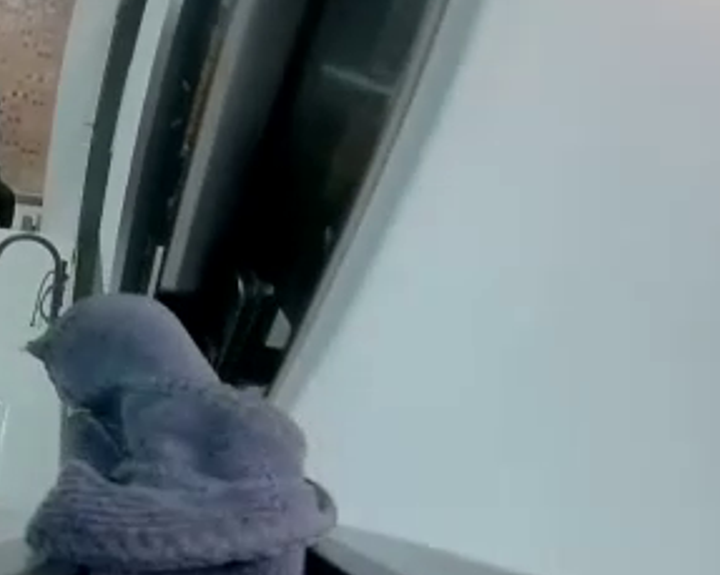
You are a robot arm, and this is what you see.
In the real scene, the bunched blue-grey cloth near (161, 521) and the handle near (247, 317) are separated by 4.7 inches, point to point.
The spot at (523, 106) lies at a distance from the spot at (505, 330) of about 2.4 inches.
Looking through the camera, the bunched blue-grey cloth near (161, 521) is about 2.4 inches away.
The z-distance from the camera to the handle near (247, 317) is 6.8 inches.
The spot at (314, 64) and the spot at (487, 242) are 4.2 inches apart.
In camera coordinates, the spot at (487, 242) has a depth of 4.5 inches.
